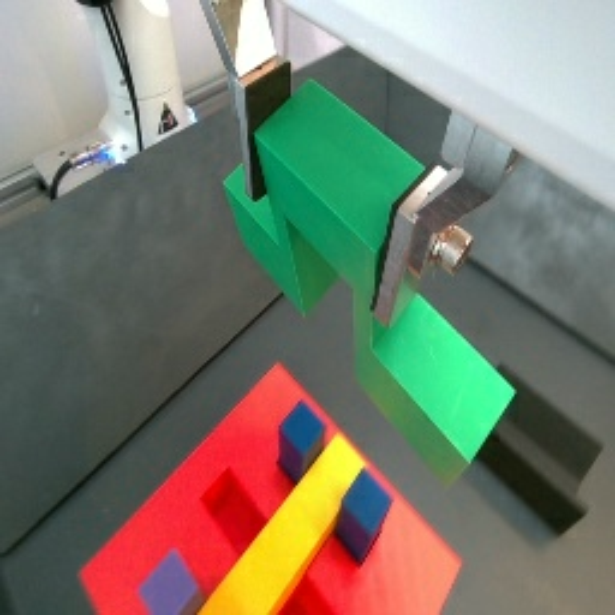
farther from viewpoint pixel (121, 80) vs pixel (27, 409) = Pixel (121, 80)
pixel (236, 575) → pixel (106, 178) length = 13.2 in
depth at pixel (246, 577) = 11.3 in
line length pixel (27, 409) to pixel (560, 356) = 25.4 in
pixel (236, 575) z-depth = 11.3 in
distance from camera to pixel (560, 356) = 20.1 in
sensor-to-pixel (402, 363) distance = 6.8 in
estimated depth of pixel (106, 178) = 16.4 in
